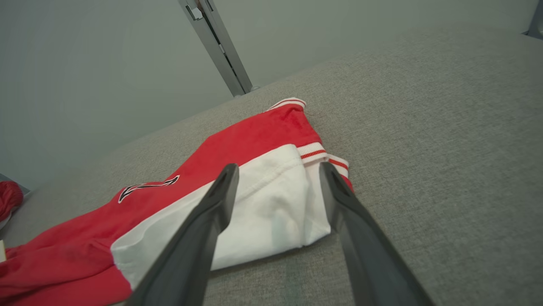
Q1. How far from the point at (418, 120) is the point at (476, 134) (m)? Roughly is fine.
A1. It's about 0.04 meters.

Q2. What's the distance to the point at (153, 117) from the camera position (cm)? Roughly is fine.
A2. The camera is 65 centimeters from the point at (153, 117).

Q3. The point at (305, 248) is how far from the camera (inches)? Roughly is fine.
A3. It's 5 inches away.

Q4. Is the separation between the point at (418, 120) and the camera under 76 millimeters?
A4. No

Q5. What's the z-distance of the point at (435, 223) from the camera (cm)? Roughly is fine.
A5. Around 13 centimeters.

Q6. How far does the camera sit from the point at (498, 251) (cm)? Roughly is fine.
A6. Its depth is about 11 centimeters.

